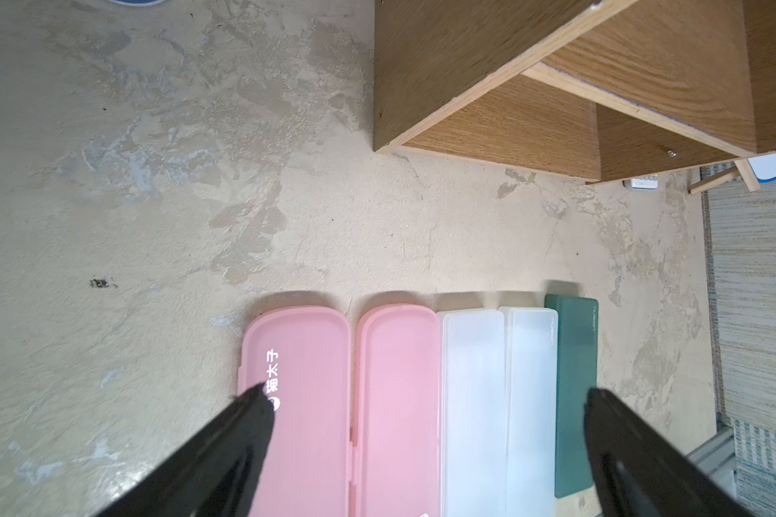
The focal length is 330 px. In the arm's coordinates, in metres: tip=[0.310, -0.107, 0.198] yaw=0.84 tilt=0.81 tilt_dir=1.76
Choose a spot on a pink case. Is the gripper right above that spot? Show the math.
Pink case: pixel (389, 462)
Where the gripper would land: (308, 326)
Offset right in the image ≈ 0.067 m
Offset up in the image ≈ -0.104 m
Image right, in the arm's axes = (cos(yaw), sin(yaw)) = (cos(0.84), sin(0.84)) = (0.667, 0.745)
Image up, in the arm's axes = (-sin(yaw), cos(yaw)) = (-0.745, 0.667)
Move = offset right * image right + offset up * image up = 0.067 * (0.667, 0.745) + (-0.104) * (-0.745, 0.667) = (0.122, -0.019) m
New position = tip + move = (0.310, -0.107) + (0.122, -0.019) = (0.432, -0.126) m
Distance to move = sqrt(0.122^2 + (-0.019)^2) = 0.123 m
Lined up (within 0.02 m)? 0.123 >= 0.02, so no
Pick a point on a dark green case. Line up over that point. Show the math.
Dark green case: pixel (578, 330)
Where the gripper would land: (308, 326)
Offset right in the image ≈ 0.303 m
Offset up in the image ≈ -0.028 m
Image right, in the arm's axes = (cos(yaw), sin(yaw)) = (cos(0.84), sin(0.84)) = (0.667, 0.745)
Image up, in the arm's axes = (-sin(yaw), cos(yaw)) = (-0.745, 0.667)
Move = offset right * image right + offset up * image up = 0.303 * (0.667, 0.745) + (-0.028) * (-0.745, 0.667) = (0.223, 0.207) m
New position = tip + move = (0.310, -0.107) + (0.223, 0.207) = (0.533, 0.100) m
Distance to move = sqrt(0.223^2 + 0.207^2) = 0.304 m
Lined up to begin with (within 0.02 m)? 0.304 >= 0.02, so no
